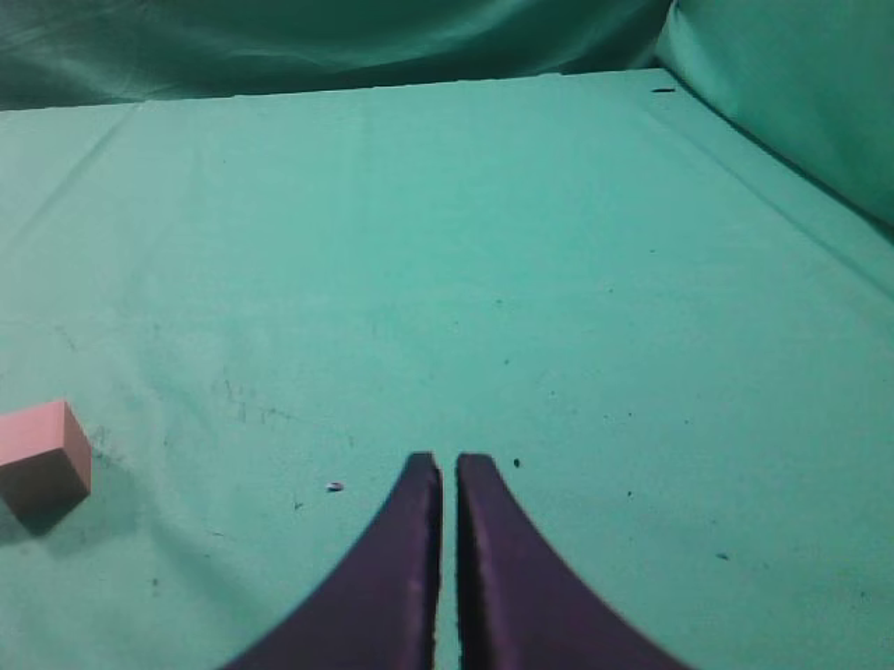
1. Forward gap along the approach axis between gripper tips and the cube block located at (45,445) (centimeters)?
13.9cm
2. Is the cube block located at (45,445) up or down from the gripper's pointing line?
down
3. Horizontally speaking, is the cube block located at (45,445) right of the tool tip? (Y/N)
N
